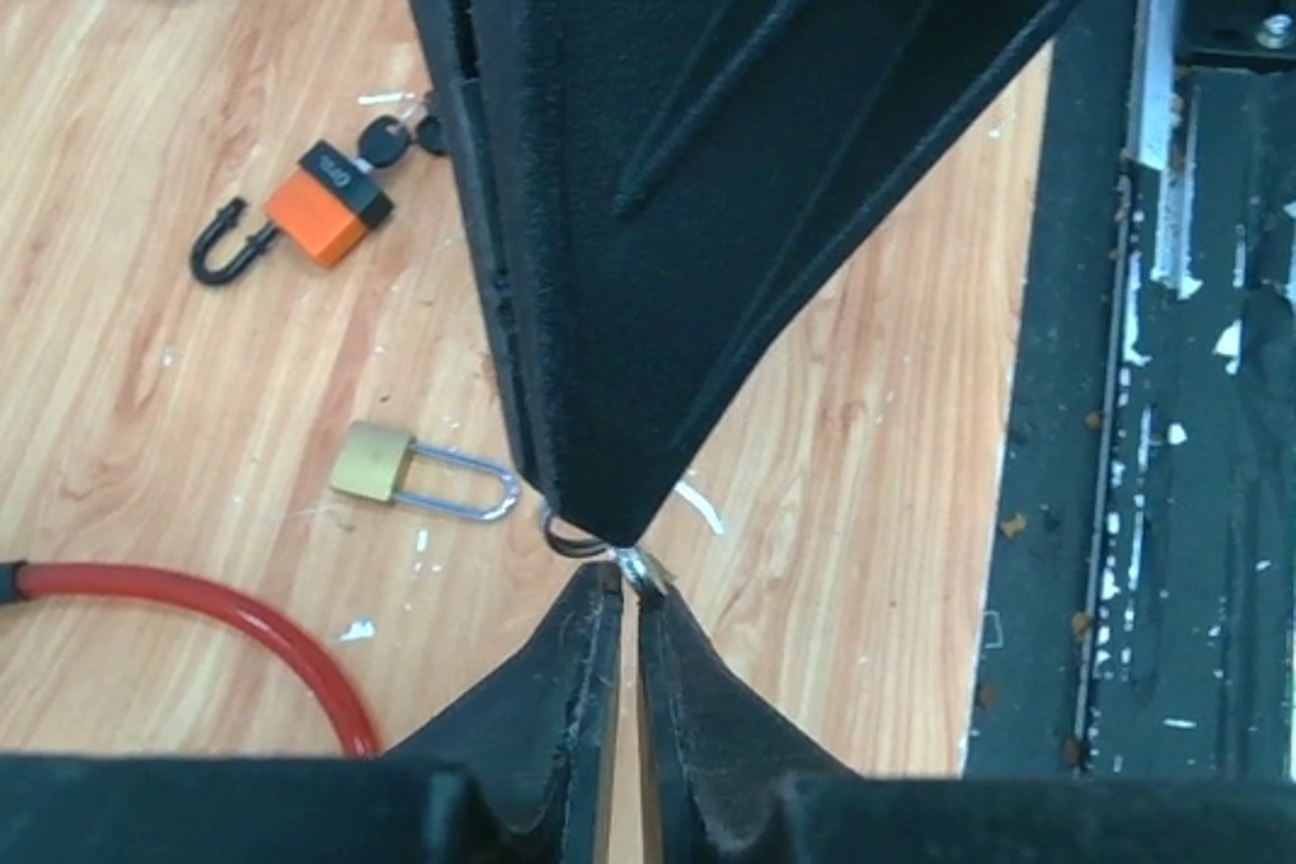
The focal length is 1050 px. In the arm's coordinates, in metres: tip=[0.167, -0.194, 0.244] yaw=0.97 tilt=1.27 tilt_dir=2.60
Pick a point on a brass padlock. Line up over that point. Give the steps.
Brass padlock: pixel (379, 450)
Spot straight below the gripper: (625, 597)
Offset right in the image ≈ -0.141 m
Offset up in the image ≈ 0.121 m
Image right, in the arm's axes = (cos(yaw), sin(yaw)) = (cos(0.97), sin(0.97)) = (0.565, 0.825)
Image up, in the arm's axes = (-sin(yaw), cos(yaw)) = (-0.825, 0.565)
Move = offset right · image right + offset up · image up = -0.141 · (0.565, 0.825) + 0.121 · (-0.825, 0.565) = (-0.179, -0.048) m
Target = tip + move = (0.167, -0.194) + (-0.179, -0.048) = (-0.012, -0.242) m
Length of the move = √((-0.179)² + (-0.048)²) = 0.185 m
Lined up before the move (within 0.02 m)? 0.185 ≥ 0.02, so no
